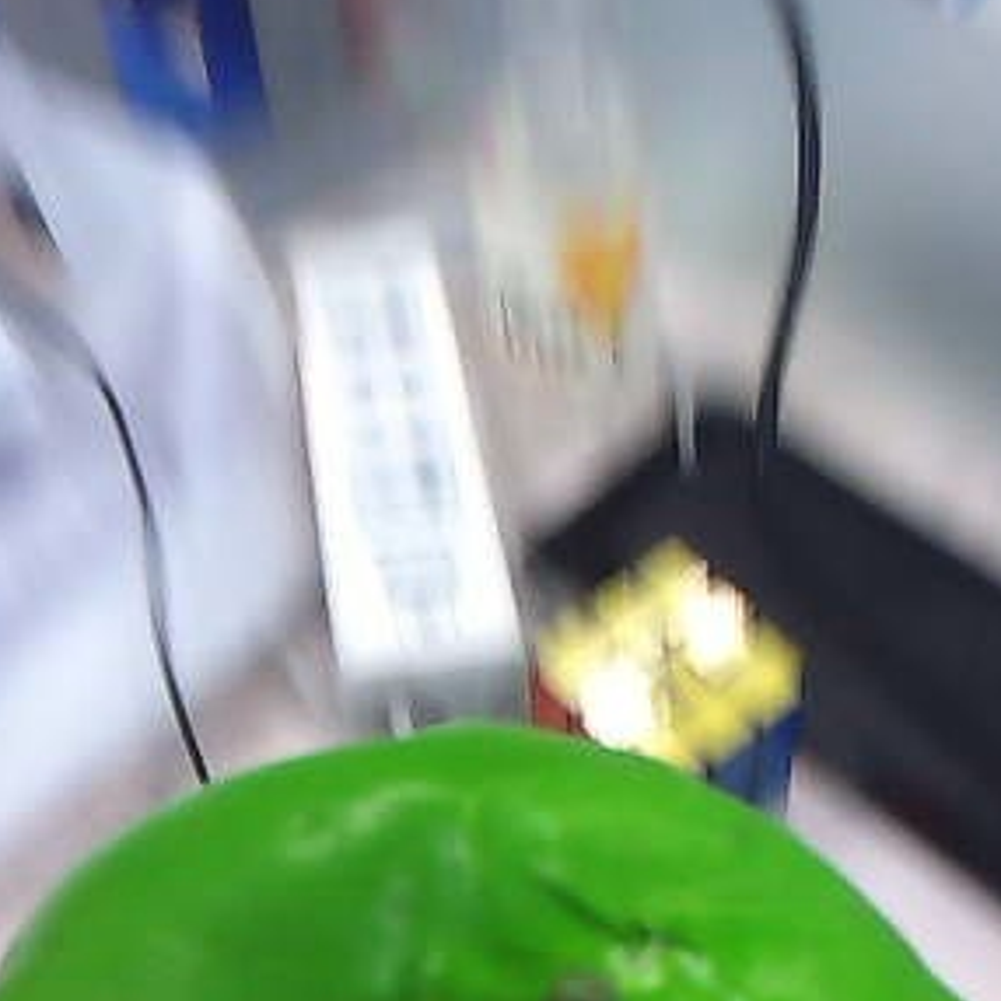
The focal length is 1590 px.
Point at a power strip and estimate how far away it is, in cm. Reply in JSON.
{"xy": [428, 638], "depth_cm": 47.1}
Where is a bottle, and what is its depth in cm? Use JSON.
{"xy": [561, 155], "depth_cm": 49.5}
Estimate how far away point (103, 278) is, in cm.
53.4
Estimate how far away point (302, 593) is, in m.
0.513
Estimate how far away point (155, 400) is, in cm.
51.0
